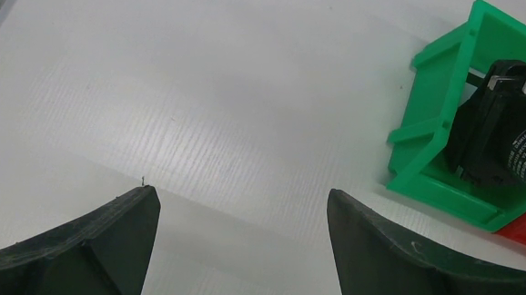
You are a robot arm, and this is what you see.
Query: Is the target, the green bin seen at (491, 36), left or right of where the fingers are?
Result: Right.
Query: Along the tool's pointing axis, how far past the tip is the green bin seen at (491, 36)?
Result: 21 cm.
